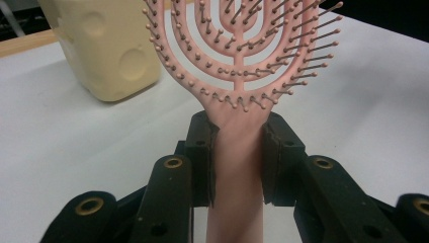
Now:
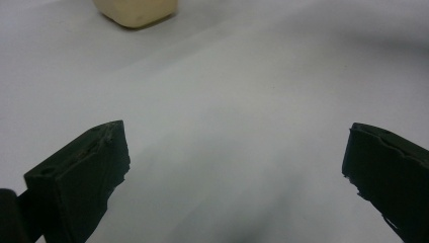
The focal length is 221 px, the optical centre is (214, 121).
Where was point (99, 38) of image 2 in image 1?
[76, 115]
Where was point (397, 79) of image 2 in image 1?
[392, 161]
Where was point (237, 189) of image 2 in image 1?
out of view
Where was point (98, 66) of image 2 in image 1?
[69, 152]
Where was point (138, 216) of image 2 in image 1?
out of view
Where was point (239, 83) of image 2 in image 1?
hidden
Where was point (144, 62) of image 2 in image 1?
[118, 145]
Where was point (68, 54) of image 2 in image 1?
[39, 136]
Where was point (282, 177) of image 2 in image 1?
out of view
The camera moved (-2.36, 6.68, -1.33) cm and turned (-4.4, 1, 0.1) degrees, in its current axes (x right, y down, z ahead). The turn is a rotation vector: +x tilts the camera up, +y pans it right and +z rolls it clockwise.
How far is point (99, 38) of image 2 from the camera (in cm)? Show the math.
Same point in image 1: (76, 115)
Lens distortion: small
Corrected for the turn = (76, 115) rotated by (4.4, -1, -0.1) degrees = (70, 98)
Disparity in y = 98 - 38 = 60 px
Pixels from centre = 98 - 121 = -23 px
Depth = (focal length * move down - pixels from centre * move ahead) / disparity = (221 * 6.68 - (-23) * (-1.33)) / 60 = (1476.28 - 30.59) / 60 = 1445.69 / 60 = 24.1 cm
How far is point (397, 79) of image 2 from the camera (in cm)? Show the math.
Same point in image 1: (392, 161)
Lens distortion: small
Corrected for the turn = (392, 161) rotated by (4.4, -1, -0.1) degrees = (384, 143)
Disparity in y = 143 - 79 = 64 px
Pixels from centre = 143 - 121 = 22 px
Depth = (focal length * move down - pixels from centre * move ahead) / disparity = (221 * 6.68 - 22 * (-1.33)) / 64 = (1476.28 - (-29.26)) / 64 = 1505.54 / 64 = 23.5 cm
